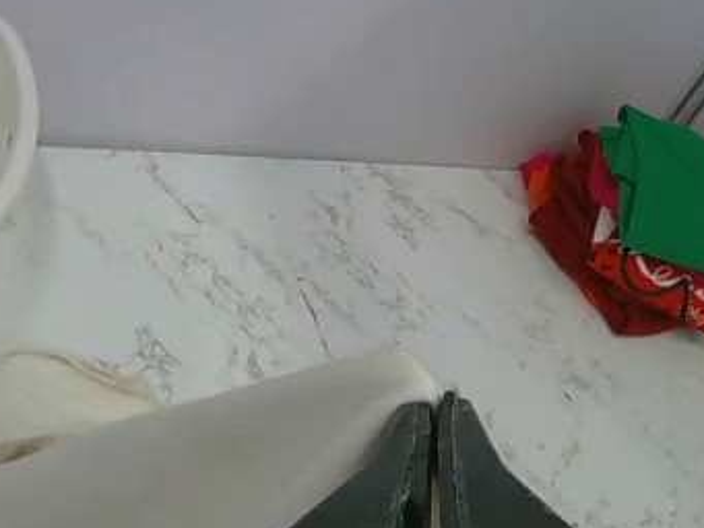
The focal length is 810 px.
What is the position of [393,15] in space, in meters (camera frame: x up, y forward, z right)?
(0.244, 0.808, 0.042)

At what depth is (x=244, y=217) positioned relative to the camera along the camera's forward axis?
81.0cm

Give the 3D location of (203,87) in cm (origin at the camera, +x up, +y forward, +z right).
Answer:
(16.7, 80.1, -13.9)

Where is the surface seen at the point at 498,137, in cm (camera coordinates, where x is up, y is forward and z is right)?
(15.6, 99.3, 18.1)

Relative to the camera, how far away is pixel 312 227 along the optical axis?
2.737ft

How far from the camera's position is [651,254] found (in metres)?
0.84

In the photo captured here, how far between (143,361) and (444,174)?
1.545ft

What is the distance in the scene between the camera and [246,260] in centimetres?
77.0

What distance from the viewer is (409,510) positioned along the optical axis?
88 mm

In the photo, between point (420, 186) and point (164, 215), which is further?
point (420, 186)

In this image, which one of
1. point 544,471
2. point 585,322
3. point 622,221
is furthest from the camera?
point 585,322

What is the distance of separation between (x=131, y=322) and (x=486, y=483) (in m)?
0.61

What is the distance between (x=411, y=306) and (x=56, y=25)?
1.303 feet

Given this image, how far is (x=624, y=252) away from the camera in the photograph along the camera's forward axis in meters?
0.84

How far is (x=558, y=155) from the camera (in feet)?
3.18

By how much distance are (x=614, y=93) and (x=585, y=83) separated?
0.06 meters

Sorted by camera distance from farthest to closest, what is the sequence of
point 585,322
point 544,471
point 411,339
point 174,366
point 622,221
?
point 585,322 → point 622,221 → point 411,339 → point 544,471 → point 174,366

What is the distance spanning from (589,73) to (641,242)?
0.25 m

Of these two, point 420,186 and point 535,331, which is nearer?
point 535,331

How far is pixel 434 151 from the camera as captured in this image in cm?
97.5

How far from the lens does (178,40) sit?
75.4cm

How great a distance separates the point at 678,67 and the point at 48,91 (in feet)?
2.39
